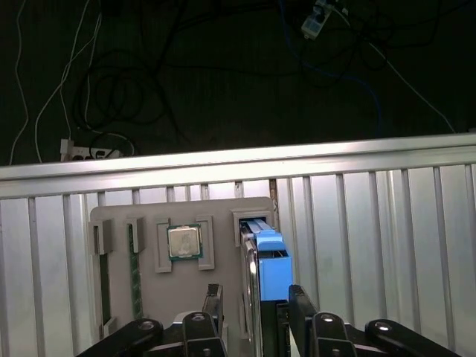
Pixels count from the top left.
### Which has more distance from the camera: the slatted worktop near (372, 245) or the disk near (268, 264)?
The slatted worktop, I'd say.

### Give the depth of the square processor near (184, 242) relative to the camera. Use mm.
Approximately 320 millimeters.

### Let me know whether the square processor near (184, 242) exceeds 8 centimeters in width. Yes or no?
No

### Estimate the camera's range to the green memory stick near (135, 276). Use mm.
Approximately 314 millimeters.

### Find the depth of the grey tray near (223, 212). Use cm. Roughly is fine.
Maybe 33 centimeters.

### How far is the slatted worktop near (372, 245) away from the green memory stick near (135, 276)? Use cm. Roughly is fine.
Best guess: 27 centimeters.

